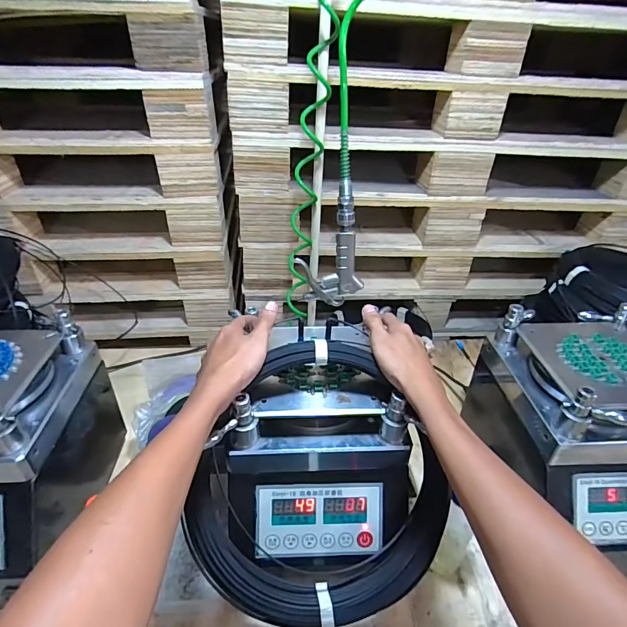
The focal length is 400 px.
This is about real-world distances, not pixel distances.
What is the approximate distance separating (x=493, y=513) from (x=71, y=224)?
44.42 inches

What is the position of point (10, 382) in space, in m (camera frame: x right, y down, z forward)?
(-0.371, 0.084, 0.494)

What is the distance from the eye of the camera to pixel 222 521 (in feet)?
1.510

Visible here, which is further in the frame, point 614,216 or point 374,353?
point 614,216

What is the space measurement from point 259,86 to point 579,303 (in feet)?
2.610

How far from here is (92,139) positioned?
2.863 ft

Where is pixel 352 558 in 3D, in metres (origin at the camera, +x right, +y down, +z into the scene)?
(0.049, 0.302, 0.493)

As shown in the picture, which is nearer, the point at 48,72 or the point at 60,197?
the point at 48,72

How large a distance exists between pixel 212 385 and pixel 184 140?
0.679m

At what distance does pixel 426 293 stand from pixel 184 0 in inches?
32.35

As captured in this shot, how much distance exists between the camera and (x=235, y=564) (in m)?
0.440

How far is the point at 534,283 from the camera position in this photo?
1.084 meters

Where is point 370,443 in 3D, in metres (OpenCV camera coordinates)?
(0.066, 0.153, 0.472)

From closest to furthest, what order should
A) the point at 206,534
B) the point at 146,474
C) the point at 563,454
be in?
the point at 146,474 < the point at 206,534 < the point at 563,454

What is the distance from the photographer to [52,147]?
83.9 cm

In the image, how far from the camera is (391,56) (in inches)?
46.92

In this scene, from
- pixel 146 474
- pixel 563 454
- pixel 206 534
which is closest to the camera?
pixel 146 474

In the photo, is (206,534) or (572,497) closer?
(206,534)

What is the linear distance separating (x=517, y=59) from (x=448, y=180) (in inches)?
10.10

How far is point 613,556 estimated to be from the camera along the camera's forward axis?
61.7 centimetres

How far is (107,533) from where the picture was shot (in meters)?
0.235

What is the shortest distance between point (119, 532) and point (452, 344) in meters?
0.921

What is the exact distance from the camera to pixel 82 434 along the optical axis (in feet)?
2.184
